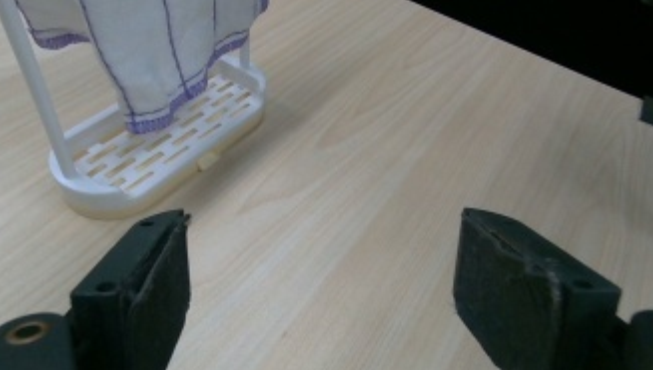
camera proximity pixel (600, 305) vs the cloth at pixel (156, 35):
Pixel (600, 305)
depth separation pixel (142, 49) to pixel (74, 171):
4.1 centimeters
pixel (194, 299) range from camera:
23.1 centimeters
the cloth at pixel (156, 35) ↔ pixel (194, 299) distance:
13.7 centimeters
